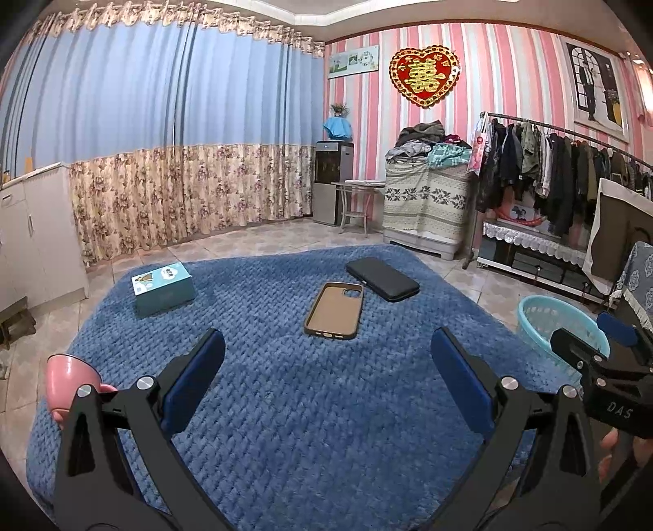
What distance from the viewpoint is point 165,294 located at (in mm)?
356

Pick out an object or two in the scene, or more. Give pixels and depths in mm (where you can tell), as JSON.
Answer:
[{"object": "pink cup", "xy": [69, 386]}, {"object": "black case", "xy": [383, 279], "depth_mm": 479}, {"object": "blue knitted blanket", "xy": [310, 400], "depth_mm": 235}, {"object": "light blue mesh basket", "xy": [551, 323]}, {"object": "teal box", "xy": [163, 289], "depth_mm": 351}, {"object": "brown phone case", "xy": [335, 311], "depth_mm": 392}]

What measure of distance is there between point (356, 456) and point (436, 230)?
2.129 m

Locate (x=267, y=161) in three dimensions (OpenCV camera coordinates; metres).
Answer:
(-0.665, -1.111, 2.637)

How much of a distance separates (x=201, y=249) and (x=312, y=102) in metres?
2.259

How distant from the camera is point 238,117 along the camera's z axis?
219.9 cm

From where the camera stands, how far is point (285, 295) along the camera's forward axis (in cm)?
43.5

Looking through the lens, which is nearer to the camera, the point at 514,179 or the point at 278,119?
the point at 514,179

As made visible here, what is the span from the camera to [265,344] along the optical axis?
316mm

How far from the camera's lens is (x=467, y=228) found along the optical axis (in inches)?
81.03

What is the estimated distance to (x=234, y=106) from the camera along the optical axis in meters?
2.116

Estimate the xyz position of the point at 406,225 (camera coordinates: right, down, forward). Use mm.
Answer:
(728, -316, 2206)

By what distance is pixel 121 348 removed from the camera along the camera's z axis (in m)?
0.253

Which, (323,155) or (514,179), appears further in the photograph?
(323,155)

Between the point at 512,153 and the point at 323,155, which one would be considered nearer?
the point at 512,153

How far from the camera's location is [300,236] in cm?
253.4

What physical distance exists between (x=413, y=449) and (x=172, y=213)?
2462 mm

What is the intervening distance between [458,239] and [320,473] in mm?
2211
